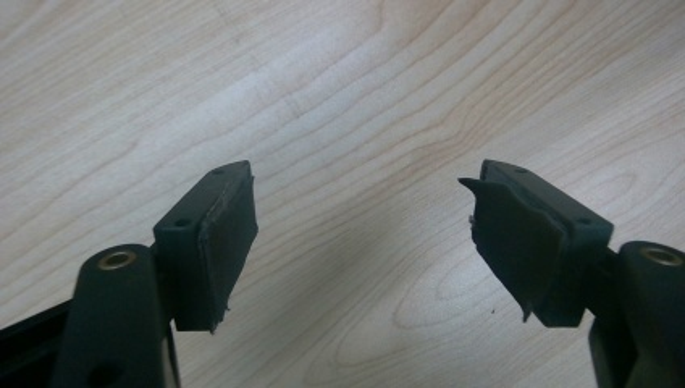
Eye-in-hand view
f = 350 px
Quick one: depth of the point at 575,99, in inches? 6.3 in
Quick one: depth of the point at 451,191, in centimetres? 15.6 cm
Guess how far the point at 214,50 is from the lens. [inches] 6.6 in
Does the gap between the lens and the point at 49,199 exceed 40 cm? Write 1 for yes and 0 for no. 0
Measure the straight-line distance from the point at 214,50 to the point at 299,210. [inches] 3.4 in
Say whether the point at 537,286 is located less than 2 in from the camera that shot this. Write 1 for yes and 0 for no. 0
